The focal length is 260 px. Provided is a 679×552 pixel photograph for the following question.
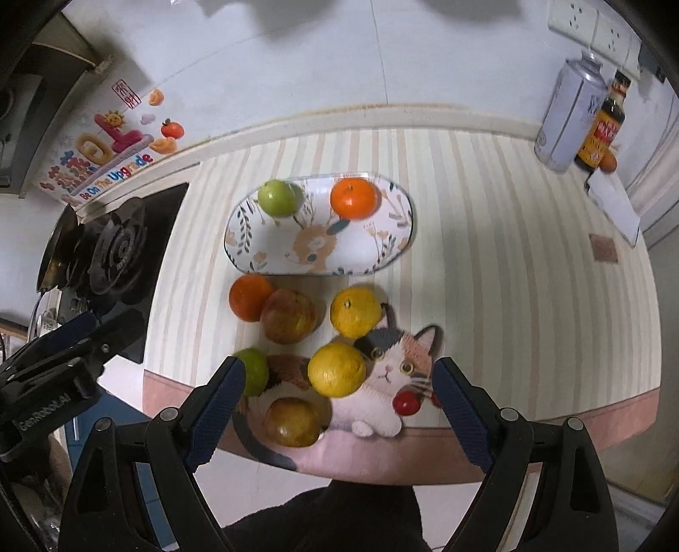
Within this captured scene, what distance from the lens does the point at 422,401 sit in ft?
0.916

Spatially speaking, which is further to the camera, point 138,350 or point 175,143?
point 175,143

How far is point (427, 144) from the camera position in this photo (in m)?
0.383

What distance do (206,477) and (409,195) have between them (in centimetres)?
157.2

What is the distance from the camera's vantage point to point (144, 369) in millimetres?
379

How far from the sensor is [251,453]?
300 mm

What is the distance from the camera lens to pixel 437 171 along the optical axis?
1.189 feet

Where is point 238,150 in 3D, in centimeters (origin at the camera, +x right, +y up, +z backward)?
(-21.3, 29.8, -47.9)

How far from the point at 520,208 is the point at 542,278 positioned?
0.113 meters

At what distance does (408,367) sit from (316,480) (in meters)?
1.013

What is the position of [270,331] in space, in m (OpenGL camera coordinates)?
(-0.076, -0.049, -0.289)

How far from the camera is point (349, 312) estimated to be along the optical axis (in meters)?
0.273

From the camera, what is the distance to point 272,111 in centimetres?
39.7

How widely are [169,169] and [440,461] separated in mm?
795

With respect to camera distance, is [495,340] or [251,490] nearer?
[495,340]

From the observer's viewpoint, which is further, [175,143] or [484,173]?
[175,143]

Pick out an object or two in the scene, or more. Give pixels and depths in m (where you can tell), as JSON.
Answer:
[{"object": "green apple", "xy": [280, 198], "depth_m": 0.340}, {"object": "cat-shaped mat", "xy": [382, 382], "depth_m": 0.296}, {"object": "sauce bottle", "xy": [603, 123]}, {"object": "spray can", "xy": [569, 115]}, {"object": "oval patterned plate", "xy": [382, 246], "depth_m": 0.336}, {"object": "orange", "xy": [353, 198], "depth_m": 0.317}]

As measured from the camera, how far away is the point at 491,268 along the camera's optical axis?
0.304 meters
